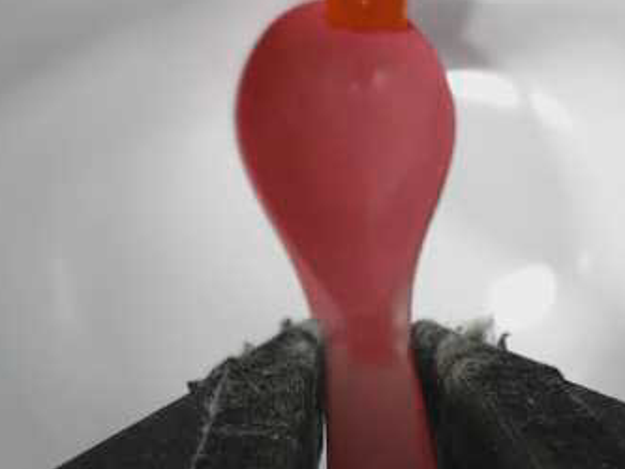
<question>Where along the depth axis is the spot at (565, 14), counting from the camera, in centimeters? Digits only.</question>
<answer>23.0</answer>
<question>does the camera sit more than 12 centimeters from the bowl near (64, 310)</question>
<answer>yes</answer>
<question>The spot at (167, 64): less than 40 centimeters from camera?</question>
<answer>yes</answer>
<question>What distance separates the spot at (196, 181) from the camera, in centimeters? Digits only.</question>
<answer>25.5</answer>
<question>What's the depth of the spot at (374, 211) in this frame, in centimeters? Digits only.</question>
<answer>16.9</answer>
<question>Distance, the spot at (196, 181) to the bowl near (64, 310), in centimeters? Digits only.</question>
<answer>3.9</answer>
